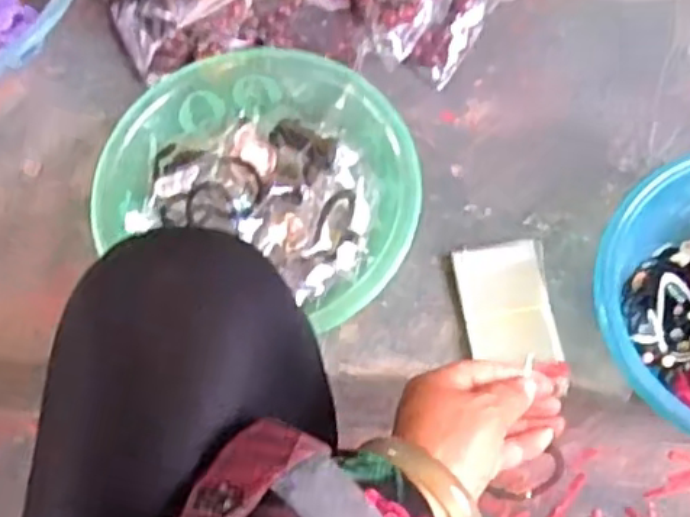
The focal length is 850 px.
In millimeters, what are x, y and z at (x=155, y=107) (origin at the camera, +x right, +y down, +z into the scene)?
(-146, -116, 678)

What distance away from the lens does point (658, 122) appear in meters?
0.709

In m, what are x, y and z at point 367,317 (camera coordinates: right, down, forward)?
(0.018, 0.047, 0.654)

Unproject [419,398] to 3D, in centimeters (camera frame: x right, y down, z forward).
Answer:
(3.8, 7.1, 42.0)

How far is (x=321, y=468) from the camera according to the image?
1.194 ft

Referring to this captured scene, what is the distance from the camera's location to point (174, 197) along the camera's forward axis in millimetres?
651

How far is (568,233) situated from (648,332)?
0.342 feet

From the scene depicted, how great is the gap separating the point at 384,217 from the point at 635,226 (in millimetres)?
184

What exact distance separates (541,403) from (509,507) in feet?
1.114

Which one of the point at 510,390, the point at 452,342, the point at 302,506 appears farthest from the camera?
the point at 452,342

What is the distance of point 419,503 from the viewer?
371mm

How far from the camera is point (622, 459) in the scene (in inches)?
30.19

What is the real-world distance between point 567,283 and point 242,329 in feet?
1.070

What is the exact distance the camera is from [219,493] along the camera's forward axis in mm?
355

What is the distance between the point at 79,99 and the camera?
758mm

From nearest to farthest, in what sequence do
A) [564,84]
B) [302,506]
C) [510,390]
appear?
[302,506]
[510,390]
[564,84]

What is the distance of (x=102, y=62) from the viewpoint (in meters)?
0.767

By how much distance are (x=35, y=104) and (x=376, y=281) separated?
14.13 inches

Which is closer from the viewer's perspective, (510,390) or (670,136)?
(510,390)

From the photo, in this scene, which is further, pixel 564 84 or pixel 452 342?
pixel 564 84

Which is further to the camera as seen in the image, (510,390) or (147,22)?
(147,22)

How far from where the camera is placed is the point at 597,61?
0.730 meters

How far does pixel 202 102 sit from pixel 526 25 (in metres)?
0.289
